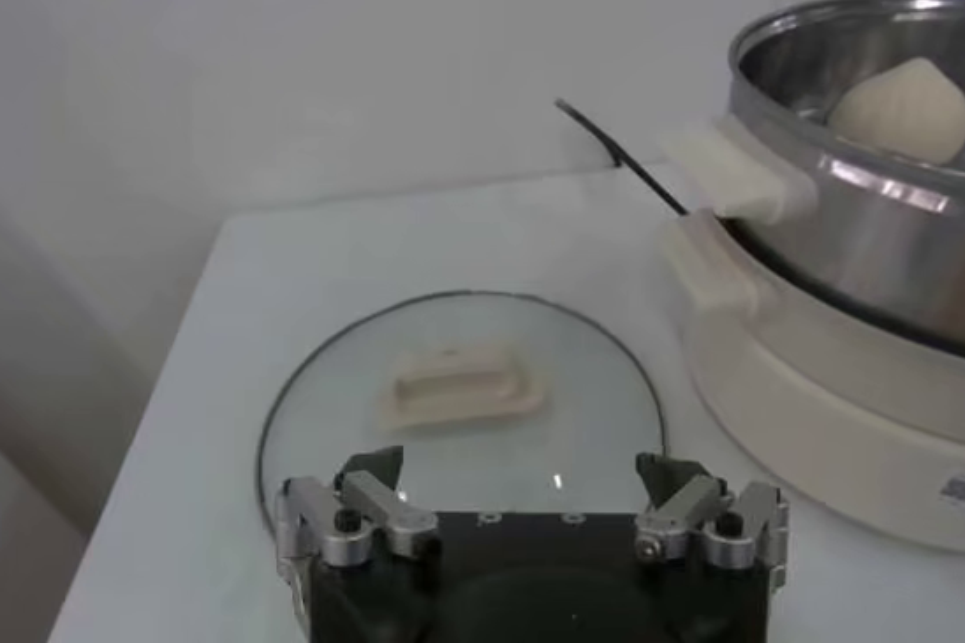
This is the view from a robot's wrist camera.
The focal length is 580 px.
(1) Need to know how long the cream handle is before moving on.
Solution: about 0.099m
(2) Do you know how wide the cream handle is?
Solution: about 0.050m
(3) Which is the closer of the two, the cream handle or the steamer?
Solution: the steamer
